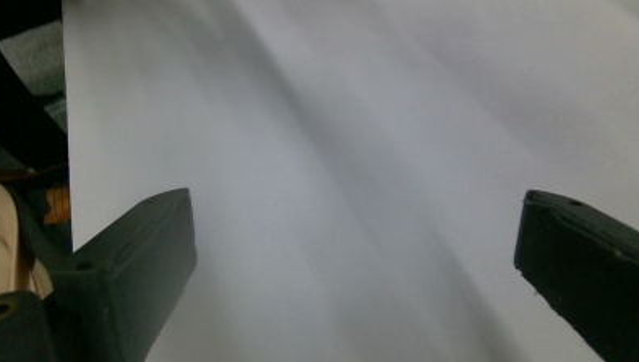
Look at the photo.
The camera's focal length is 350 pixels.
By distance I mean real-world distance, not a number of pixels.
Operator: Give an estimate of the distance between the point at (476, 323) and the point at (578, 288). Answer in a sentence.
Robot: The real-world distance between the point at (476, 323) and the point at (578, 288) is approximately 0.06 meters.
Operator: Say the depth of the point at (304, 348). Answer in a sentence.
Robot: The camera sees the point at (304, 348) at a depth of 0.13 meters.
Operator: Is the point at (578, 150) more in the foreground than the point at (146, 153)?
Robot: Yep
Operator: In three-dimensional space, how far apart are the point at (304, 348) and the point at (578, 150)? Answer in a sentence.
Robot: distance from the point at (304, 348) to the point at (578, 150) is roughly 0.14 meters
Operator: Could you check which is nearer to the camera, the point at (480, 91) or the point at (476, 323)? Answer in a sentence.
Robot: Of the point at (480, 91) and the point at (476, 323), the camera is closer to the point at (476, 323).
Operator: For this image, determine the depth of the point at (260, 176). Tell me briefly.
Robot: The point at (260, 176) sits 0.16 meters from the camera.
Operator: Depth estimate for the point at (578, 288), please. Tell me briefly.
Robot: The point at (578, 288) sits 0.07 meters from the camera.
